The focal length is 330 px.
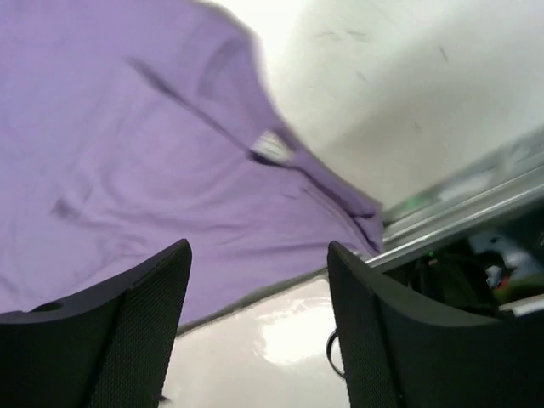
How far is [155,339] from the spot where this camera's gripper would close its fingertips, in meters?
0.060

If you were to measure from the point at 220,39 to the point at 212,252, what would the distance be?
204 millimetres

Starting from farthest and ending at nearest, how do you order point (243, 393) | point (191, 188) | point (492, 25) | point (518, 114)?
point (243, 393) > point (191, 188) > point (518, 114) > point (492, 25)

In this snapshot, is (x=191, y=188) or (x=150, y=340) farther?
(x=191, y=188)

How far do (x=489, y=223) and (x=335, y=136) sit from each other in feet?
0.515

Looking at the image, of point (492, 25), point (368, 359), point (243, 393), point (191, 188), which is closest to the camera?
point (368, 359)

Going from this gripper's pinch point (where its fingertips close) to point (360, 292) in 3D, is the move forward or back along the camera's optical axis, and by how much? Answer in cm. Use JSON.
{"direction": "back", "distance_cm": 5.6}

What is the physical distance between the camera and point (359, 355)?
95 millimetres

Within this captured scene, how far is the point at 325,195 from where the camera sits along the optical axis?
0.292 meters

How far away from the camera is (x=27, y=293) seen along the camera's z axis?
0.456 meters

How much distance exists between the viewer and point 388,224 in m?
0.305

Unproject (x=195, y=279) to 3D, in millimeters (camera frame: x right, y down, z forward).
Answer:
(-87, 80, 379)

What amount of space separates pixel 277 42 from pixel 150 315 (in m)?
0.198

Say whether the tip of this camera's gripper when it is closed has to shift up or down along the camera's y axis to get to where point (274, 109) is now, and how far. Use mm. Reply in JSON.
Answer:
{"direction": "up", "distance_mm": 93}

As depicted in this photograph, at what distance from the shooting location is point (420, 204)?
11.27 inches

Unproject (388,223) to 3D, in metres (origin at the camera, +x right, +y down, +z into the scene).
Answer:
(0.106, 0.013, 0.303)

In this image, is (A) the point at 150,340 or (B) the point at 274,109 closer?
(A) the point at 150,340

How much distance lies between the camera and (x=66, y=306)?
7.5 centimetres

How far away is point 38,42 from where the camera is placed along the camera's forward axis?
25.0cm

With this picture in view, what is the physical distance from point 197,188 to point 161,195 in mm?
39

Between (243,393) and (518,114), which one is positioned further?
(243,393)

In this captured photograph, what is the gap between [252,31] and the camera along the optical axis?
0.225 meters

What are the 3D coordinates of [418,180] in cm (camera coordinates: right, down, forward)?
(12.0, -2.3, 27.2)

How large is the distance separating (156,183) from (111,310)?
24.6 centimetres

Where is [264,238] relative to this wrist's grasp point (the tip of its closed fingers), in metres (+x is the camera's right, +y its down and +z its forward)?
(-0.001, 0.012, 0.181)

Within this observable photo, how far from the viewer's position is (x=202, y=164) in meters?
0.290

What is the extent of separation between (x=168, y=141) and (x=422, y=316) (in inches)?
10.12
